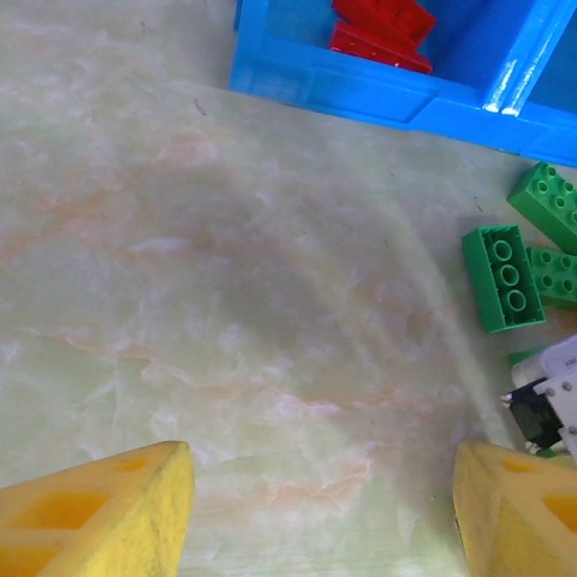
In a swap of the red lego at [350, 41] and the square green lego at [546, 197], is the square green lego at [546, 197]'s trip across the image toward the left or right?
left

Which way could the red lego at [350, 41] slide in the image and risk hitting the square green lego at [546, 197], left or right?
right

